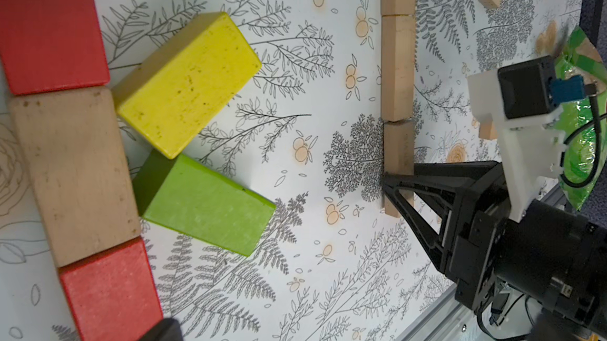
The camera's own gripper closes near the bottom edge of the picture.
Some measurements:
For the fingertips to meet the plain tan rectangular wooden block at 66,124, what sideways, vertical and forward/back shift is required?
9.9 cm to the left, 3.4 cm up and 4.9 cm forward.

how far do the fingers have to go forward to get to the green block at 188,198
6.7 cm.

Estimate how much forward motion is left before the fingertips draw level with the yellow block at 178,89.
7.7 cm.

what's the in-plane offset to the yellow block at 178,89 from the tool tip's line
7.1 cm to the left and 3.6 cm up.

Tell me which way, left or right, the TCP should go for the green block at 188,198.
Left.

